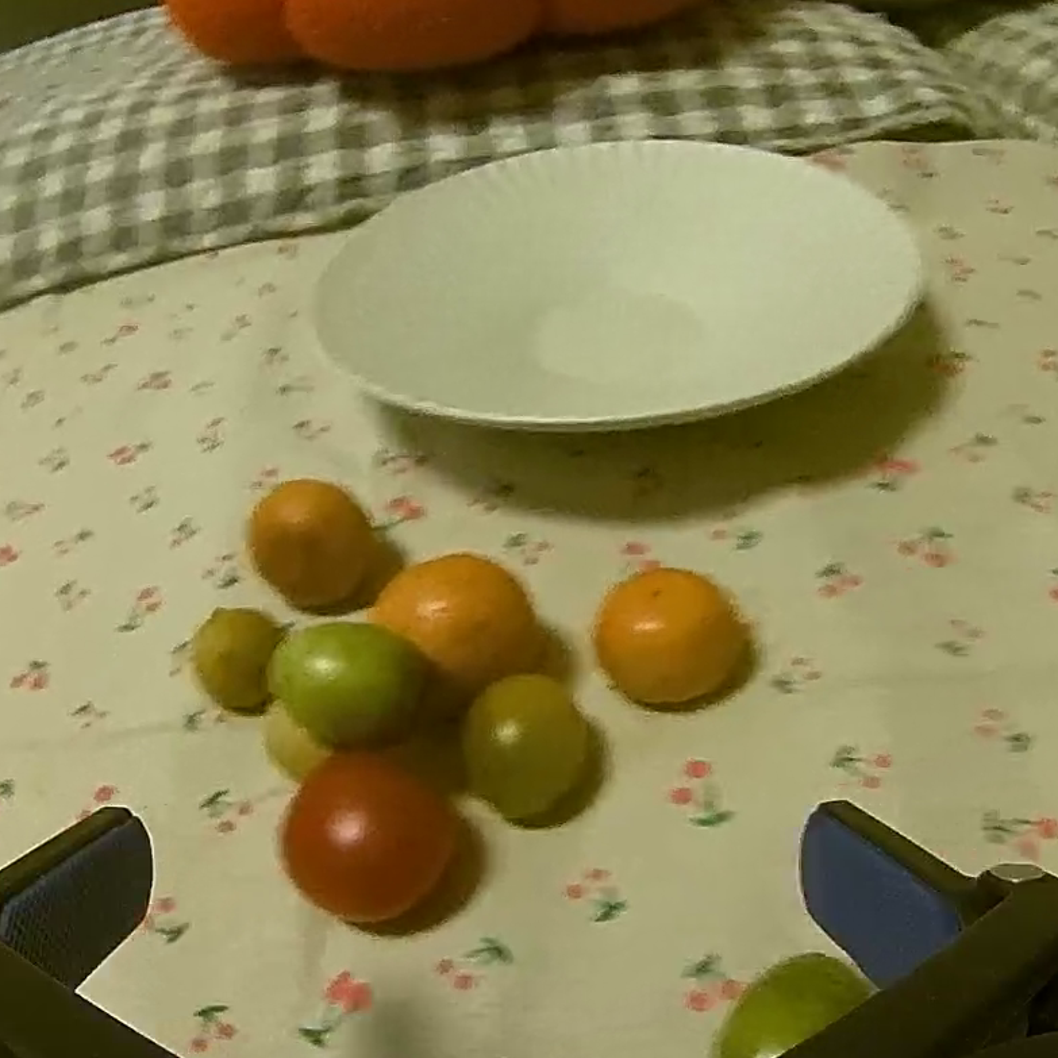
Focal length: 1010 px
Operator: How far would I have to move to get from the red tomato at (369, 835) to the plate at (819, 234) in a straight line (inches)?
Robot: The segment joining the red tomato and the plate has a length of 11 inches.
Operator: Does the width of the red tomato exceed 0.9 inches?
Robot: yes
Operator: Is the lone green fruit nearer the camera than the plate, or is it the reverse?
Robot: Comparing how far the lone green fruit and the plate are from the camera, the nearer is the lone green fruit.
